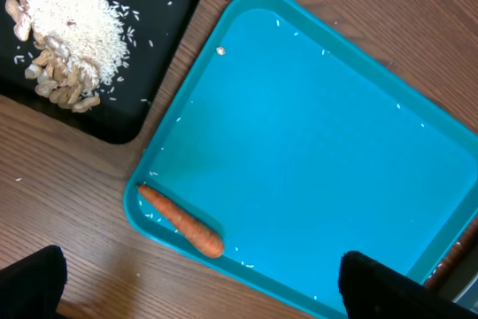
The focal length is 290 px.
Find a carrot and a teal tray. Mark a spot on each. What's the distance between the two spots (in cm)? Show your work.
Carrot: pixel (204, 238), depth: about 33.1 cm
Teal tray: pixel (310, 156), depth: about 34.8 cm
Gap across the image: about 16.0 cm
Depth gap = 34.8 - 33.1 = 1.7 cm
Total distance = sqrt(gap across the image^2 + depth gap^2) = sqrt(16.0^2 + 1.7^2) = 16.1 cm
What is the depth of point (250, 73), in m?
0.32
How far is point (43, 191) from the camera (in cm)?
32.8
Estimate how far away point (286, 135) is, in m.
0.34
